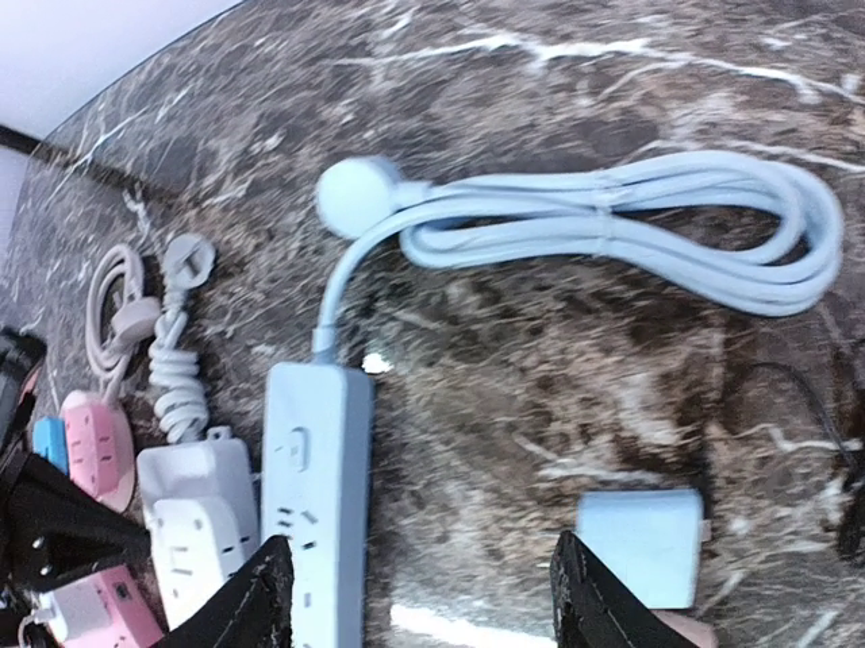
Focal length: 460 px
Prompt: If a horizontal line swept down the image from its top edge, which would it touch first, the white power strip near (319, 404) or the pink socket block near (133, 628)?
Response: The white power strip

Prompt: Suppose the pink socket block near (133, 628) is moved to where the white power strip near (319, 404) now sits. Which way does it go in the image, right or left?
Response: Right

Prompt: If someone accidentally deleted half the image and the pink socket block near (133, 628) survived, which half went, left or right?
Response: Right

